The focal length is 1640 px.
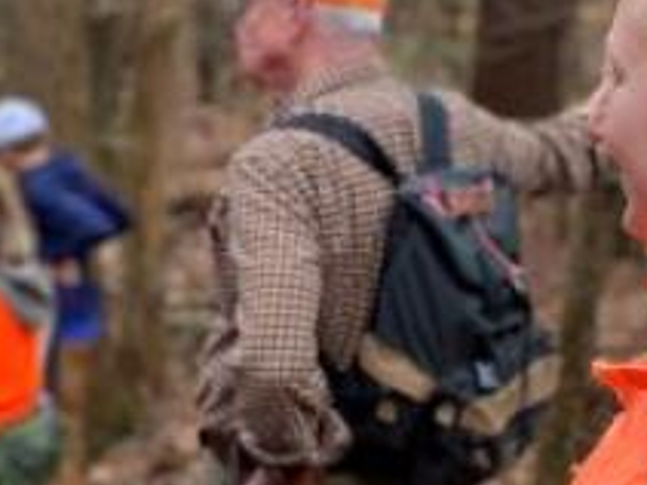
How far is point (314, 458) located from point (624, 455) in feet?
6.15

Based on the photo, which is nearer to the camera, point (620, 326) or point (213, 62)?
point (620, 326)

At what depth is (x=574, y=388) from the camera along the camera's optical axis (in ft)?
16.3

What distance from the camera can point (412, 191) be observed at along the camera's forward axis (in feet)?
12.5

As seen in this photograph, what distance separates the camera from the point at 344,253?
3.79 m

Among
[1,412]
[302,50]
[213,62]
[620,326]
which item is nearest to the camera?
[302,50]

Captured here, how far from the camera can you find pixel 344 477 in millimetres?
4025

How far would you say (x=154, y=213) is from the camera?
919cm

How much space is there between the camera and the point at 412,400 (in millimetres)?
3830

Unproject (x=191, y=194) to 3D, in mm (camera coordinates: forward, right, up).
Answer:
(17692, -1425, 513)

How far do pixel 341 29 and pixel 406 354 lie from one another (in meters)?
0.83

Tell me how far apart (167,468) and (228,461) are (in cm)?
610

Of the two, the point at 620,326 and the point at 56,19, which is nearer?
the point at 56,19

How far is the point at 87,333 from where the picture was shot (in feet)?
29.1

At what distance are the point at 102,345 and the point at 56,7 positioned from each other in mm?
2612

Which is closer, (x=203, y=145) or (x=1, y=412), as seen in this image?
(x=1, y=412)

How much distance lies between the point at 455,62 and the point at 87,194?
11199 mm

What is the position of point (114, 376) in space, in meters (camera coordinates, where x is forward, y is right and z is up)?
(10.33, -1.32, -0.85)

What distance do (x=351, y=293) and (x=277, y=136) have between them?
40 cm

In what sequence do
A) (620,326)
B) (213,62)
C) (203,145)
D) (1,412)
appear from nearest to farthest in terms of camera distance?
(1,412), (620,326), (203,145), (213,62)

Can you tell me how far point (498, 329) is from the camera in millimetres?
3889

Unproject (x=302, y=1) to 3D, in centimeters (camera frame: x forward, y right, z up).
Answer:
(404, -6, 59)

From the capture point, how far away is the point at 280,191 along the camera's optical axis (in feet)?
12.2
